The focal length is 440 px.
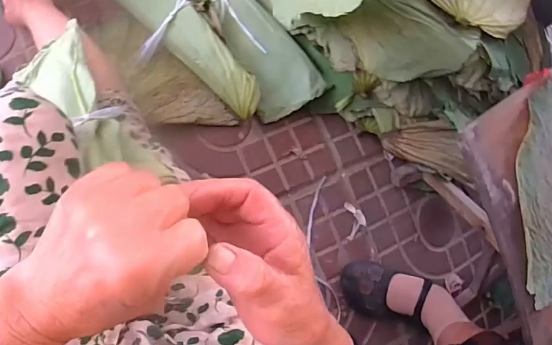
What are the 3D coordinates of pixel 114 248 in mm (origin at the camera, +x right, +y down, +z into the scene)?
(-76, 35, 196)

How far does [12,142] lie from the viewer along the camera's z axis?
0.910 ft

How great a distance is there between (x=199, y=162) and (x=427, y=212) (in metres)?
0.443

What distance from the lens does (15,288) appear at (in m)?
0.205

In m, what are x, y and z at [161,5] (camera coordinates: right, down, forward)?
(-0.180, -0.291, 0.705)

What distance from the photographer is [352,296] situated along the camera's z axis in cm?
72.9

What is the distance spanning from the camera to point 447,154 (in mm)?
763

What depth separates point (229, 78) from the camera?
2.249 ft

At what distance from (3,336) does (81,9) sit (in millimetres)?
681

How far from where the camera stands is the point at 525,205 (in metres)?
0.469

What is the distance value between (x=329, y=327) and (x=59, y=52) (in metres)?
0.478

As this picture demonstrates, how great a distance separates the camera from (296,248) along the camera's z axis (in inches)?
10.23

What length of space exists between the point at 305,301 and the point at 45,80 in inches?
17.14

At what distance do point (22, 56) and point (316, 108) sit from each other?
519 millimetres

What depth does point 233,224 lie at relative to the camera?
0.273 metres

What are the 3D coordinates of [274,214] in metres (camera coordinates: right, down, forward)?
(-0.001, 0.024, 0.261)

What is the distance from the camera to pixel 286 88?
738 millimetres
